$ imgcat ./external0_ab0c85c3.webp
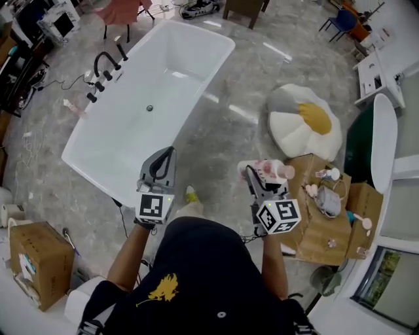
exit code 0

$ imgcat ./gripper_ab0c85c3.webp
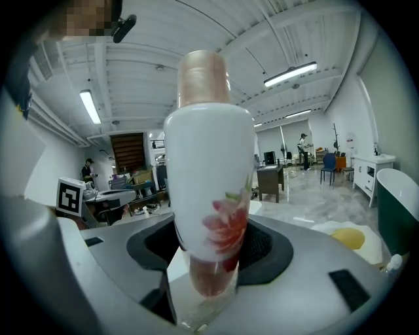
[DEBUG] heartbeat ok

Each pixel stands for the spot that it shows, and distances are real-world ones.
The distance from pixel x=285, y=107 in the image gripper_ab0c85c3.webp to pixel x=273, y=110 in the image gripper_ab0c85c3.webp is 0.50 meters.
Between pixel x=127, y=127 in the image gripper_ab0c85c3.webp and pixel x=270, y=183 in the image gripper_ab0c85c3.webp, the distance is 4.37 meters.
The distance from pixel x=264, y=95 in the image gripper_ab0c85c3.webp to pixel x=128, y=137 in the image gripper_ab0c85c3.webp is 4.93 meters.
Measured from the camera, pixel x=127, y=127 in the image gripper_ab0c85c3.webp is 2.56 meters away.
